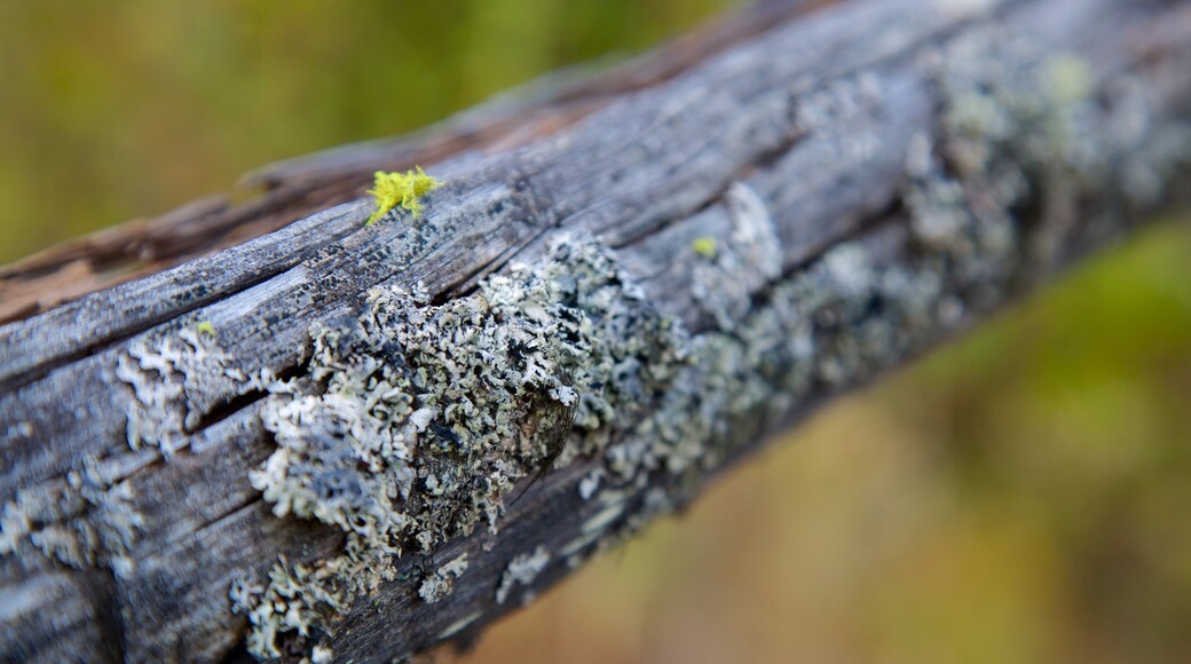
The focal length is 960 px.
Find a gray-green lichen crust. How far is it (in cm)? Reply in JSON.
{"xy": [448, 416], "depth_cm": 15.4}
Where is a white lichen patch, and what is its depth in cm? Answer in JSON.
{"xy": [180, 386], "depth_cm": 14.3}
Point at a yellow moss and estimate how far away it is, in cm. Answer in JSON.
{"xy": [400, 191], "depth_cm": 16.3}
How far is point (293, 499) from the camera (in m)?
0.14
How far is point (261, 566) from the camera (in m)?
0.14
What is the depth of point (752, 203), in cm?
20.1
